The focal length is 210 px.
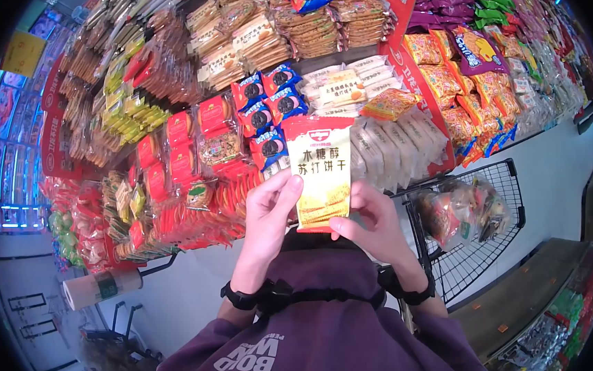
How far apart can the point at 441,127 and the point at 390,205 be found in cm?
18.4

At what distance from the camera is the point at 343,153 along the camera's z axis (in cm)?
19.9

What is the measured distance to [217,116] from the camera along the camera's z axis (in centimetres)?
36.4

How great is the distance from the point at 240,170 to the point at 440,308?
44.5 centimetres

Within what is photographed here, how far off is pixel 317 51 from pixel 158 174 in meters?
0.398

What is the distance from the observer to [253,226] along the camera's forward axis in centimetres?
23.4

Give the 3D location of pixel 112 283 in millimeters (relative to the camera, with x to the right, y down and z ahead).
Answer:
(-516, 270, 376)

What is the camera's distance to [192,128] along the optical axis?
1.248 ft

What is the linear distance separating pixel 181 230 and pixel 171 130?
0.672 feet

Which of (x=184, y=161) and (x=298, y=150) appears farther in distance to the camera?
(x=184, y=161)

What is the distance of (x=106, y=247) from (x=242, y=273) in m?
0.489

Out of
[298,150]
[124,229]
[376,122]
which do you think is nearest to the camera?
[298,150]

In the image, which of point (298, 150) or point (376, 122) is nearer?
point (298, 150)

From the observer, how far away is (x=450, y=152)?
288 mm

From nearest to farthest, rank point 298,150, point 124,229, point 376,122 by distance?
point 298,150 → point 376,122 → point 124,229

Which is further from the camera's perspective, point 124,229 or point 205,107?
point 124,229

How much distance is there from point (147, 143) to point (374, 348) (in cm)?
54.1

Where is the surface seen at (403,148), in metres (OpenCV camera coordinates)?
(0.166, -0.059, 0.300)

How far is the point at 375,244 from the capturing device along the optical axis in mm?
230

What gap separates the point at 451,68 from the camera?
0.285 meters

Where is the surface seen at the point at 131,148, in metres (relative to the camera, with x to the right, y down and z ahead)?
(-0.415, -0.094, 0.410)

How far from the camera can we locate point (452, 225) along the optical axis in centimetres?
60.4

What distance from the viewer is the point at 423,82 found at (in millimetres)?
286
